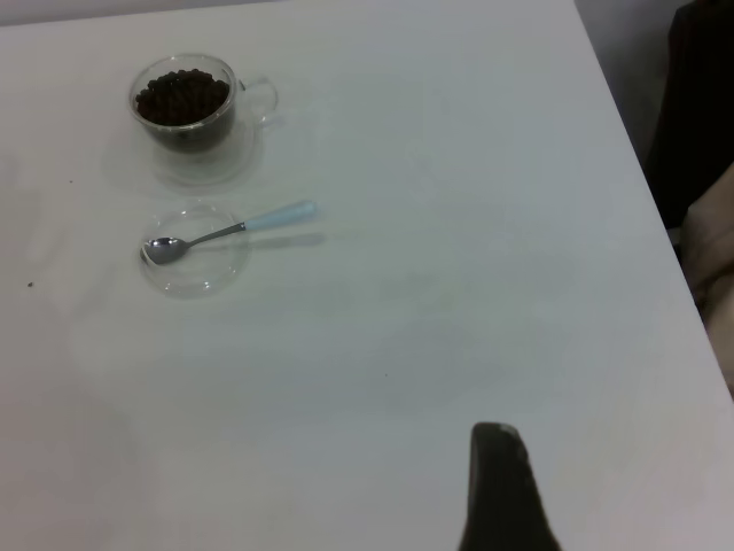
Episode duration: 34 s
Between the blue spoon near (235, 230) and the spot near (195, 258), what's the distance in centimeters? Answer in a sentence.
My estimate is 4.1 cm.
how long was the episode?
34 seconds
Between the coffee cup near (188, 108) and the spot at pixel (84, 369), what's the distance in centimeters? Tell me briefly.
Somewhere around 22.8 cm.
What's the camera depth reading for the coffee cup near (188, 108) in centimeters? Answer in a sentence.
The camera is 58.6 cm from the coffee cup near (188, 108).
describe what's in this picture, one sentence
A white table with a clear glass cup full of dark brown pieces that look like coffee beans, and a blue-handled spoon resting on a small clear glass dish, with part of a dark gripper at the bottom edge.
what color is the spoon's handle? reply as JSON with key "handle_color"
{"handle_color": "light blue"}
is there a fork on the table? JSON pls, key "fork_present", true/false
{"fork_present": false}
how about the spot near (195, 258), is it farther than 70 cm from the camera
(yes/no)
no
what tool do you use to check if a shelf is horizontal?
a spirit level
